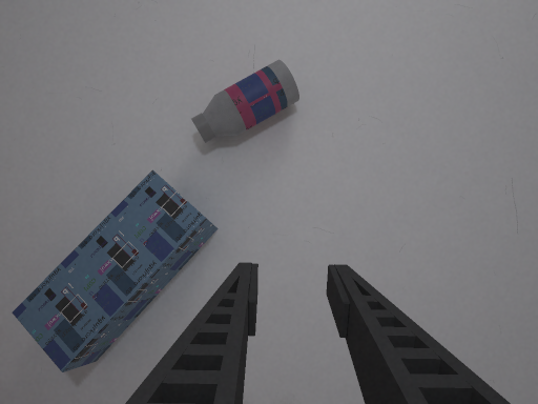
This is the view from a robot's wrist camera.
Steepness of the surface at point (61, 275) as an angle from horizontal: 0°
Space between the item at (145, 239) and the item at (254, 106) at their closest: 0.06 metres
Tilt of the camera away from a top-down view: 15°
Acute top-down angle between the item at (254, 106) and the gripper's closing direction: 31°
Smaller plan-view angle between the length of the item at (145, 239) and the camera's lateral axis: 48°
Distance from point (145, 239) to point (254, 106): 0.17 metres
